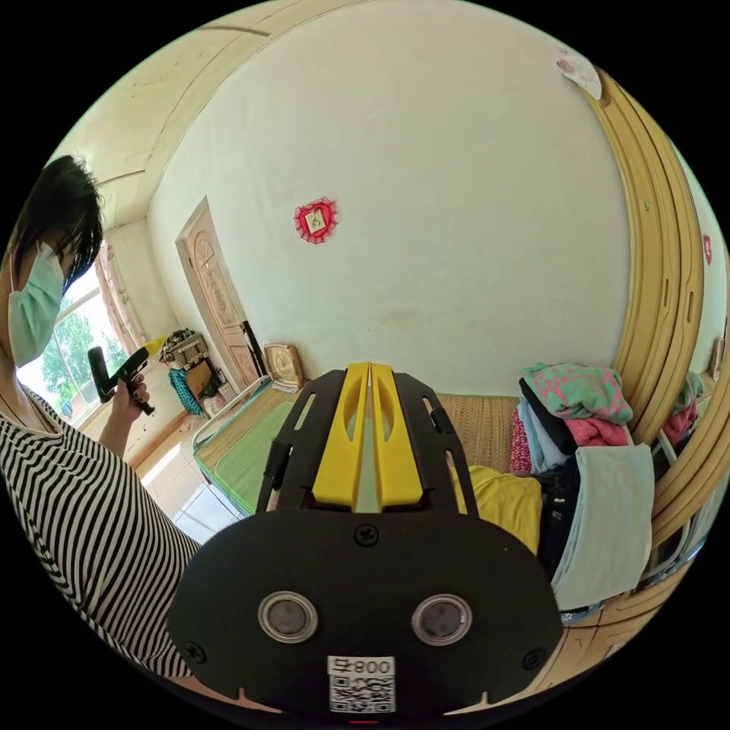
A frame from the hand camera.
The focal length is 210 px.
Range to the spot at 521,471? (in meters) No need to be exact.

The camera is 0.54 m from the spot at 521,471.

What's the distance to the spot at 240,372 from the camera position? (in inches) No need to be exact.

Maybe 87 in.

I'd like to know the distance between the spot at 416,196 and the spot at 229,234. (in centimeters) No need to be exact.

My estimate is 122 cm.

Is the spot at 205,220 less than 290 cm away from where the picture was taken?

Yes

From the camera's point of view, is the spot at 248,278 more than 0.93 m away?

Yes

